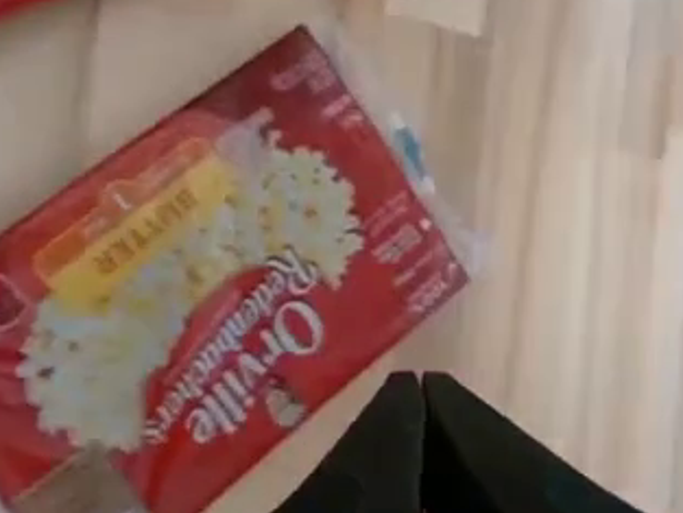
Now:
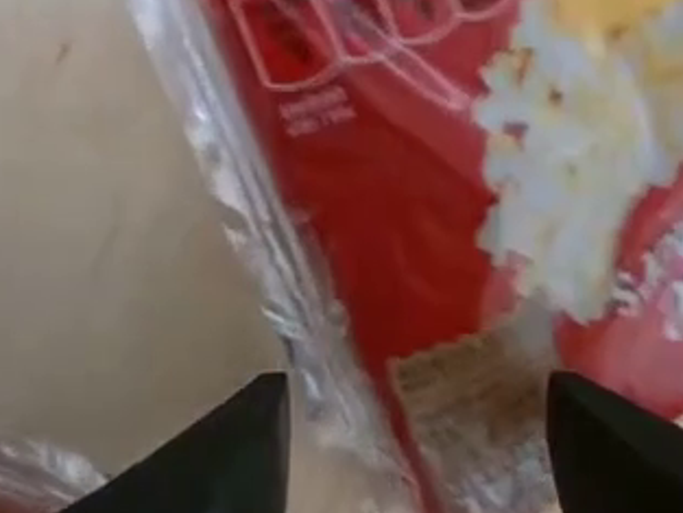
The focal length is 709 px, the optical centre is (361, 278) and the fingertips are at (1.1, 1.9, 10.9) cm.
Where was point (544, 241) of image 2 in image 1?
[83, 418]
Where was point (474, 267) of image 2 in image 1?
[41, 441]
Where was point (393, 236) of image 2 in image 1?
out of view
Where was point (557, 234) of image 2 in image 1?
[91, 412]
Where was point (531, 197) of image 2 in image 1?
[66, 399]
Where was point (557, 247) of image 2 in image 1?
[94, 418]
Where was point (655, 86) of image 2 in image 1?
[141, 315]
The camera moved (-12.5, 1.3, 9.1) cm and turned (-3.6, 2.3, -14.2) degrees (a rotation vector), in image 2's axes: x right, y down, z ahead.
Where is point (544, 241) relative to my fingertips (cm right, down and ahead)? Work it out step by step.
Match in image 1: (83, 418)
Lens distortion: small
Corrected for the turn = (83, 418) rotated by (3.6, -2.3, 14.2) degrees = (31, 298)
Parallax in x = 31 − 544 = -513 px
Pixels from centre = 31 − 361 = -330 px
Depth = (focal length × move right − pixels from centre × move ahead) / parallax = (709 × (-12.5) − (-330) × 9.1) / (-513) = (-8862.5 − (-3003)) / (-513) = -5859.5 / (-513) = 11.4 cm
Right of the camera = (x − centre x) × depth / focal length = (544 − 361) × 11.4 / 709 = 2.9 cm
Down from the camera = (y − centre y) × depth / focal length = (241 − 278) × 11.4 / 709 = -0.6 cm
From the fingertips = (right, down, depth) − fingertips = (2.9, -0.6, 11.4) − (1.1, 1.9, 10.9) = (1.8, -2.5, 0.5) cm
If I closed now, would that point be between the fingertips? no
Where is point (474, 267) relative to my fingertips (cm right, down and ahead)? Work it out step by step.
Match in image 1: (41, 441)
Lens distortion: small
Corrected for the turn = (41, 441) rotated by (3.6, -2.3, 14.2) degrees = (-16, 310)
Parallax in x = -16 − 474 = -490 px
Pixels from centre = -16 − 361 = -377 px
Depth = (focal length × move right − pixels from centre × move ahead) / parallax = (709 × (-12.5) − (-377) × 9.1) / (-490) = (-8862.5 − (-3430.7)) / (-490) = -5431.8 / (-490) = 11.1 cm
Right of the camera = (x − centre x) × depth / focal length = (474 − 361) × 11.1 / 709 = 1.8 cm
Down from the camera = (y − centre y) × depth / focal length = (267 − 278) × 11.1 / 709 = -0.2 cm
From the fingertips = (right, down, depth) − fingertips = (1.8, -0.2, 11.1) − (1.1, 1.9, 10.9) = (0.7, -2.1, 0.2) cm
If I closed now, would that point be between the fingertips? no
